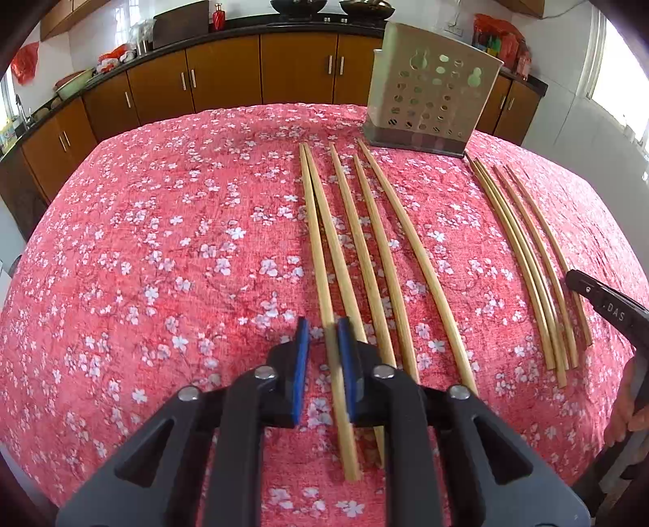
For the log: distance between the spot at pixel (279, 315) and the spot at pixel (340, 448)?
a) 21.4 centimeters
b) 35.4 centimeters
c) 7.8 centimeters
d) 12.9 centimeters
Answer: c
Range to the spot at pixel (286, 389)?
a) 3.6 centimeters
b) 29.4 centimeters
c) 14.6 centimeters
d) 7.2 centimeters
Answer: d
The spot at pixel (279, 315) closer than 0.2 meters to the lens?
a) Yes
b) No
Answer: a
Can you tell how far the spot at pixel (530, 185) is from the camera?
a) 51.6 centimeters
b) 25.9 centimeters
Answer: b
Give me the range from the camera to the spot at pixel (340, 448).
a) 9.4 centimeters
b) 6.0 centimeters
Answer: a
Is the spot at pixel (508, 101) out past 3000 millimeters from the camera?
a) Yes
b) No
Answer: b
